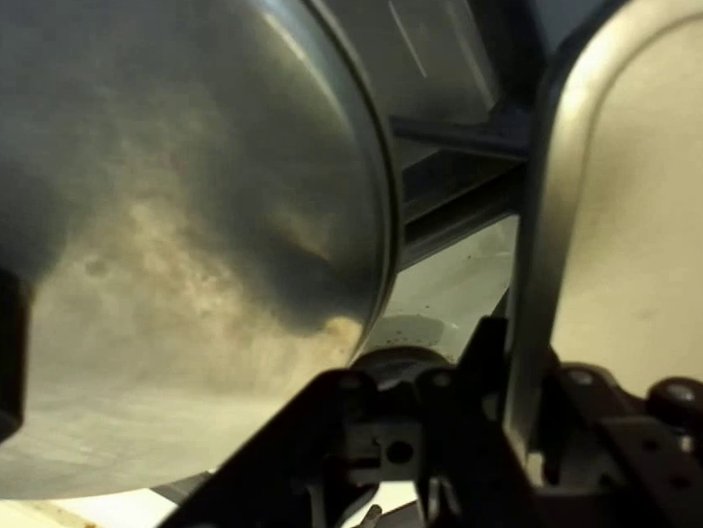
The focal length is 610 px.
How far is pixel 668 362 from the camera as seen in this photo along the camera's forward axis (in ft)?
0.58

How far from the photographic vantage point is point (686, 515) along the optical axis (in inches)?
3.02

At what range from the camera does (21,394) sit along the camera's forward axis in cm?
10.6

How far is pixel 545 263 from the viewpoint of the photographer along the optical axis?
0.390 ft

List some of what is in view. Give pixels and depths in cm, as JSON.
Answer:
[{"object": "lidded pot", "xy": [172, 223], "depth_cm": 11.9}]

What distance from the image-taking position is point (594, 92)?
105 millimetres

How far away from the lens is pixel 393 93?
23.3cm

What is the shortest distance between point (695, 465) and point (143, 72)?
4.17 inches

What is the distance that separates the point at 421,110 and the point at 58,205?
0.16m

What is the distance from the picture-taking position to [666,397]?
114mm

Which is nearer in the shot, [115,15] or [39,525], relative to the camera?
[115,15]

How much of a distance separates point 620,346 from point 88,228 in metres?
0.14

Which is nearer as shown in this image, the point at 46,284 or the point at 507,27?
the point at 46,284

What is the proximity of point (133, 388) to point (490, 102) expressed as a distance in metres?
0.16

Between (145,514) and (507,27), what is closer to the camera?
(507,27)

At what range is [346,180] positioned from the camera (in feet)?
0.39

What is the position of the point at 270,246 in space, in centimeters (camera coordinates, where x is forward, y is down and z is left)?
(12.6, -0.4, 1.6)

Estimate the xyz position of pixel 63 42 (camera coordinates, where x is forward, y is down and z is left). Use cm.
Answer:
(9.8, -3.4, 4.4)
